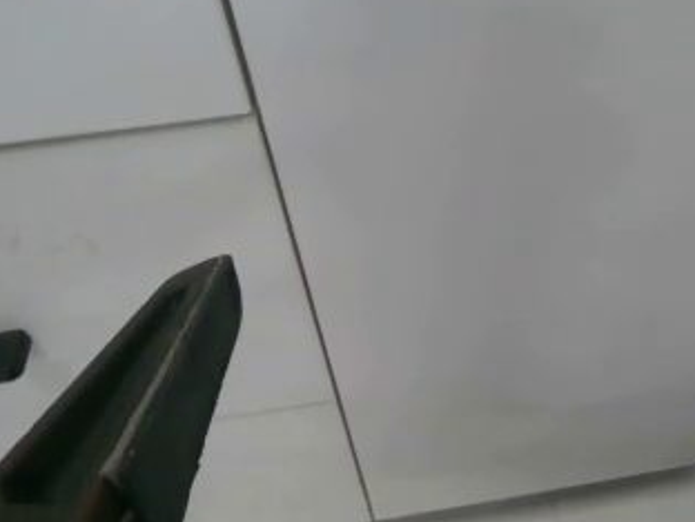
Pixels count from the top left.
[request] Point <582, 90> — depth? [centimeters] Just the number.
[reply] 26.2
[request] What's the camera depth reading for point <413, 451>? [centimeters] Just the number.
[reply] 49.4
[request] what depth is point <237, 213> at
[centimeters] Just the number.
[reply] 29.5
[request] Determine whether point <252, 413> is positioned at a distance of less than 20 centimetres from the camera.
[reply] No
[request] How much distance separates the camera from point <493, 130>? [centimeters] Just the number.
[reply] 27.3
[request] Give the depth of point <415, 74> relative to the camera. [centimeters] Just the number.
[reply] 25.0
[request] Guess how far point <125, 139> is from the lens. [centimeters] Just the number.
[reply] 26.2
